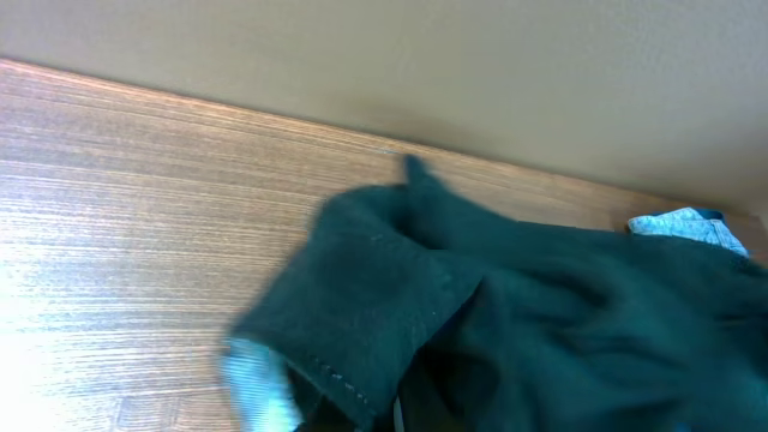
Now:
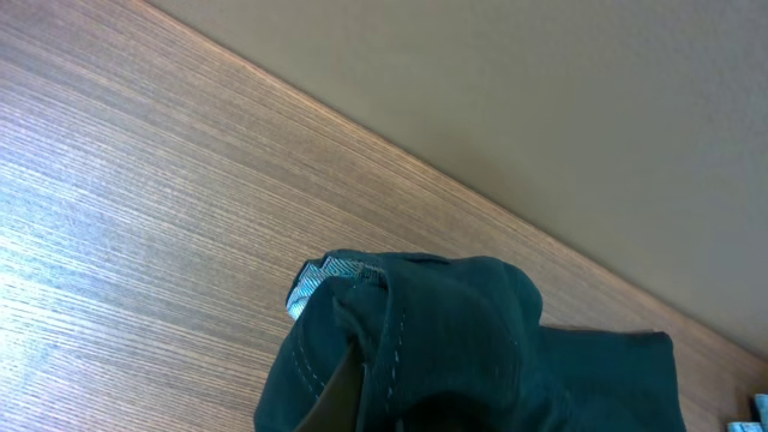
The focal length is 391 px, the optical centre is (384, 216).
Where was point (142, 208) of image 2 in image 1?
out of view
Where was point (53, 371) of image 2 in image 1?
out of view
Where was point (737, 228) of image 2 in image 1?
[521, 64]
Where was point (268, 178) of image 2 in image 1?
[41, 165]
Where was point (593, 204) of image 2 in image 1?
[397, 89]
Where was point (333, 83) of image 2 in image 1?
[83, 50]
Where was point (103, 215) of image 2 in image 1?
out of view
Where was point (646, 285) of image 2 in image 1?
[501, 155]
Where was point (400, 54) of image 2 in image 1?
out of view
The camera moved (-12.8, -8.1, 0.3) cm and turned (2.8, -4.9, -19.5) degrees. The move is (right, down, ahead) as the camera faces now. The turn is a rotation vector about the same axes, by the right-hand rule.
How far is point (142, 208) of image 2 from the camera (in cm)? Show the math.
Match in image 1: out of view, so can't triangulate
Depth ≈ 29.4 cm
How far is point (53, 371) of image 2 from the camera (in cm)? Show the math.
Match in image 1: out of view, so can't triangulate
Depth ≈ 23.9 cm
